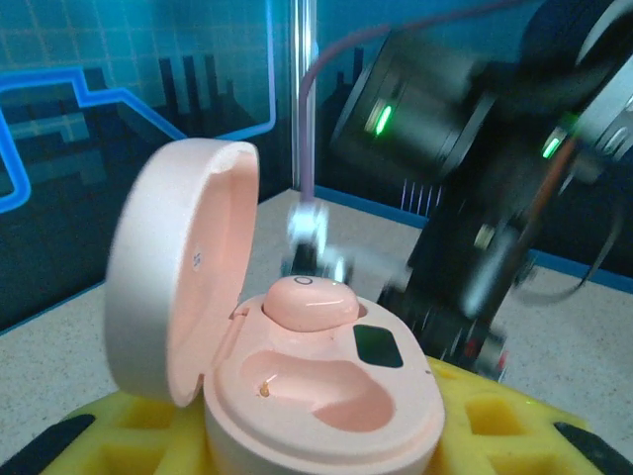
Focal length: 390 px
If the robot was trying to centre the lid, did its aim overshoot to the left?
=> no
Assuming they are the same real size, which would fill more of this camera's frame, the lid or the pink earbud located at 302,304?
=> the lid
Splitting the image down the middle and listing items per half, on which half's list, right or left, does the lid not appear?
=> right
